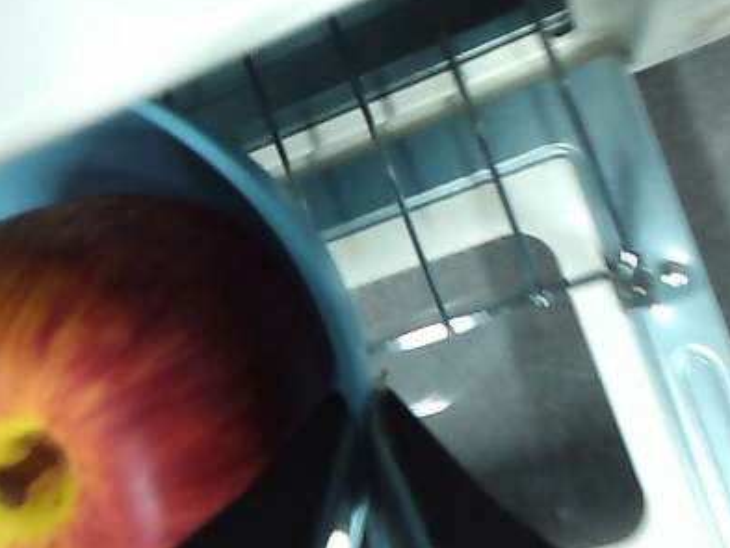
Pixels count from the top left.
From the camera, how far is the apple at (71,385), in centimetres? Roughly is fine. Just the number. 12
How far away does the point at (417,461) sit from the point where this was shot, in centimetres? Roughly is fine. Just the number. 10
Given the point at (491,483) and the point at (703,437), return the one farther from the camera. point at (491,483)
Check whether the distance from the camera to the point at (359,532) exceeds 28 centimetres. nope
